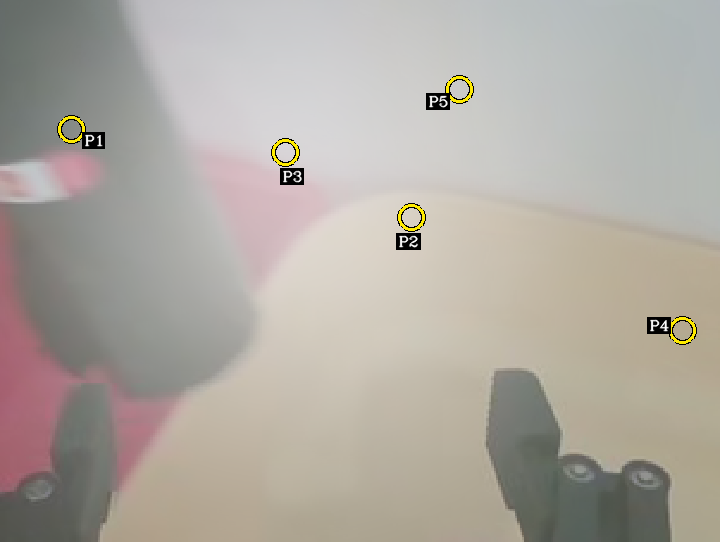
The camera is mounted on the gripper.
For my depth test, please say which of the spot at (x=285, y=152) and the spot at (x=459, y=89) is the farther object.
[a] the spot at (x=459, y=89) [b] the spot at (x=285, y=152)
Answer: b
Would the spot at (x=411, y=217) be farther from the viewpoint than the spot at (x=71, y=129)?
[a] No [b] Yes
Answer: b
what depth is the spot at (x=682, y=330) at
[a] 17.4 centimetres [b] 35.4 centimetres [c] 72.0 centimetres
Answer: b
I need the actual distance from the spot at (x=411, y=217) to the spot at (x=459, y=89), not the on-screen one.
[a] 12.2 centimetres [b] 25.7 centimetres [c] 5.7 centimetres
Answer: c
